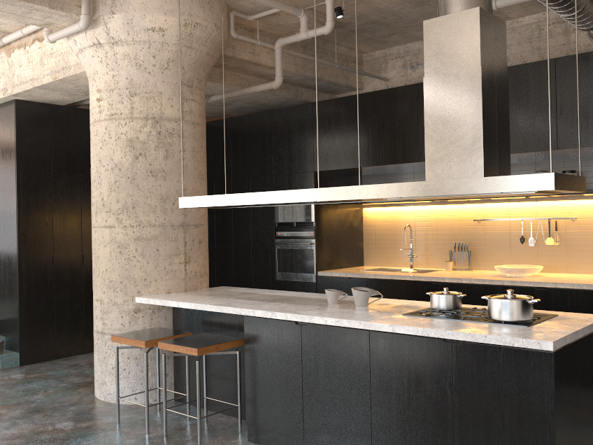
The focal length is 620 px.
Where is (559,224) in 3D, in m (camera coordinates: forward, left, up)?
(6.63, -2.84, -0.02)

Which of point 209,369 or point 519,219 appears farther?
point 519,219

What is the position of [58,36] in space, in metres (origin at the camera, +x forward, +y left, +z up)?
(5.42, 2.07, 1.62)

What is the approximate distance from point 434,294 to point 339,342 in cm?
72

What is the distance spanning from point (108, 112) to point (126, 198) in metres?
0.78

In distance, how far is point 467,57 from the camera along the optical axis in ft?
11.8

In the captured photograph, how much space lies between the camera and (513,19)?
6939mm

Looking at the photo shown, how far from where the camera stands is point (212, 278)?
8824mm

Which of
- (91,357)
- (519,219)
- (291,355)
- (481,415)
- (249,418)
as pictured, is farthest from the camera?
(91,357)

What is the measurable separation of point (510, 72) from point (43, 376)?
18.6 ft

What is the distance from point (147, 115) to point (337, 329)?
2.74 metres

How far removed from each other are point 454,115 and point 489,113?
200 mm

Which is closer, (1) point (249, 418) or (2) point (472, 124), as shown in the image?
(2) point (472, 124)

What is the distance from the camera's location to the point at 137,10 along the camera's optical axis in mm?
5225

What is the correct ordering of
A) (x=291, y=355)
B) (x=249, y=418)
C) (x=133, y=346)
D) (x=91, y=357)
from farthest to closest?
(x=91, y=357)
(x=133, y=346)
(x=249, y=418)
(x=291, y=355)

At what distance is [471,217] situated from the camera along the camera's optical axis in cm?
730

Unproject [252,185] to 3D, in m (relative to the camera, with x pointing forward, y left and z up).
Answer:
(8.27, 0.58, 0.50)

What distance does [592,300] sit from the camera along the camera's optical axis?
547 cm

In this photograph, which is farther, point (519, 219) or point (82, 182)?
point (82, 182)

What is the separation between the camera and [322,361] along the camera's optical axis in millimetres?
3977

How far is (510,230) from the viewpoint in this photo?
22.9 feet

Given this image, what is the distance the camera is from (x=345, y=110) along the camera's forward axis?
7.24m

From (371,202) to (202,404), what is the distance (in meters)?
3.51
